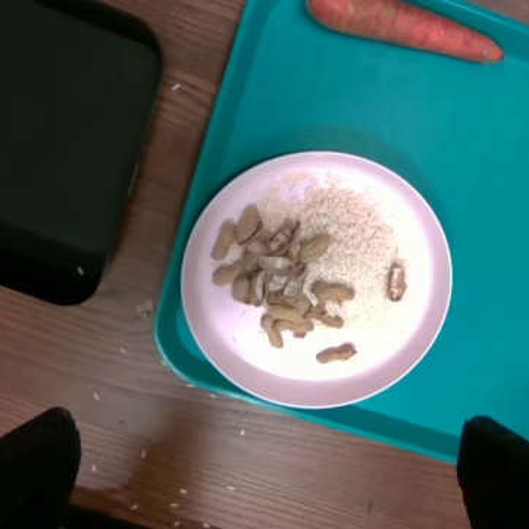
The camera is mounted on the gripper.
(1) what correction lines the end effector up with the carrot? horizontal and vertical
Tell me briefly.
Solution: Approximately 7 centimeters to the right and 8 centimeters up.
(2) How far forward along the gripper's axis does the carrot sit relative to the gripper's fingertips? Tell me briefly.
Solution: Around 24 centimeters forward.
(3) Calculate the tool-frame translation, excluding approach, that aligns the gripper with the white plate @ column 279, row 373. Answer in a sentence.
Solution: To line the gripper up with the white plate @ column 279, row 373 in its own frame, it should move 1 centimeter to the right and 16 centimeters down.
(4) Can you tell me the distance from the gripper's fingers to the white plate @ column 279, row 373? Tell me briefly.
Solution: About 27 centimeters.
